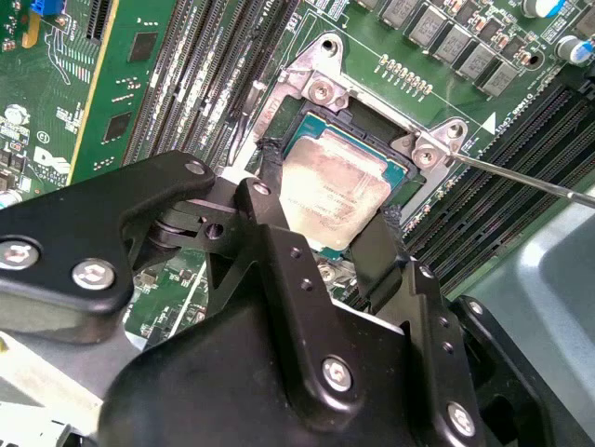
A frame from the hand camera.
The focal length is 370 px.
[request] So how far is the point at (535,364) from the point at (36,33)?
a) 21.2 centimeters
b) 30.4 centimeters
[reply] a)
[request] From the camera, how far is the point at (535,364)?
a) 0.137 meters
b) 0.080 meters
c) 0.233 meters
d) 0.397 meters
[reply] a)
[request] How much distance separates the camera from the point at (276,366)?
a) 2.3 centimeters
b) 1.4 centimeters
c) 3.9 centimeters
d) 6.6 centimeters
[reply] d)
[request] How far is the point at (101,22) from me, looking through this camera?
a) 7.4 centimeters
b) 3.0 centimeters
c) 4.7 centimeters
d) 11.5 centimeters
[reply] d)
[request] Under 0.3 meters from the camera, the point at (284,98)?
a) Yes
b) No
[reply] a)
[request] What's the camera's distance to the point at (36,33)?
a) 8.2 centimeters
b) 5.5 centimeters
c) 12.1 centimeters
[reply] c)
